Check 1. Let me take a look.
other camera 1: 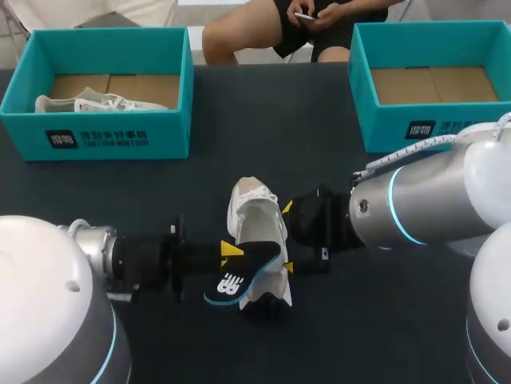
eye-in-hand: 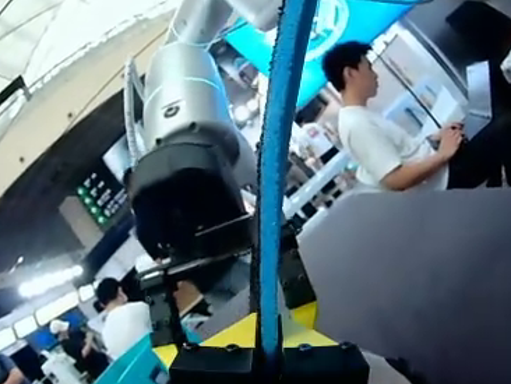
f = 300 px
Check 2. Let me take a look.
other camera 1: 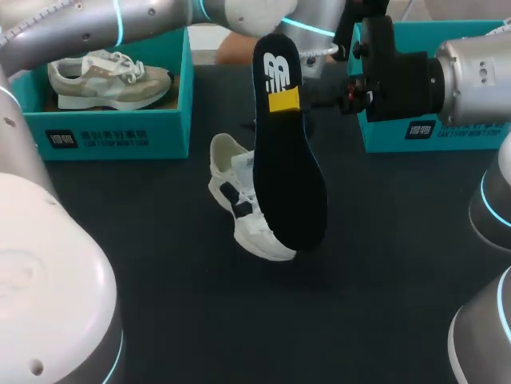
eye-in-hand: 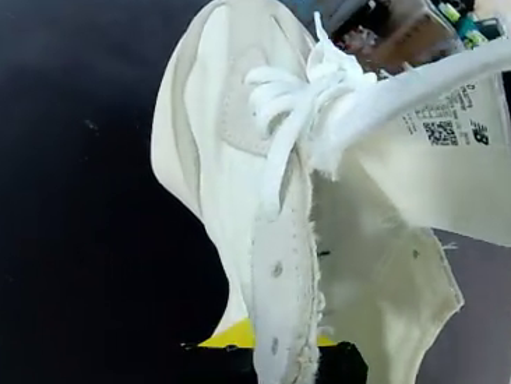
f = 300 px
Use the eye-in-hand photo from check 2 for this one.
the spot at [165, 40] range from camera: 12.2 inches.
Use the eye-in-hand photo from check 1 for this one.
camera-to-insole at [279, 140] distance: 2.9 inches.
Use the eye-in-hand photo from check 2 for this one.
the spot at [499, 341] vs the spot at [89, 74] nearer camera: The spot at [89, 74].
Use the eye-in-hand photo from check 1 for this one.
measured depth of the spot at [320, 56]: 56.7 inches.
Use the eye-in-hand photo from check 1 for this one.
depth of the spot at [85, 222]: 243.2 inches.
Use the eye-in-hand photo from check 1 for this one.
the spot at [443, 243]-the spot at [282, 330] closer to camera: The spot at [282, 330].
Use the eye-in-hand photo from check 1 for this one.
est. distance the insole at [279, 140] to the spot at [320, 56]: 62.2 inches.
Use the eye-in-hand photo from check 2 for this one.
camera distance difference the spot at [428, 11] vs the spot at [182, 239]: 45.7 inches.
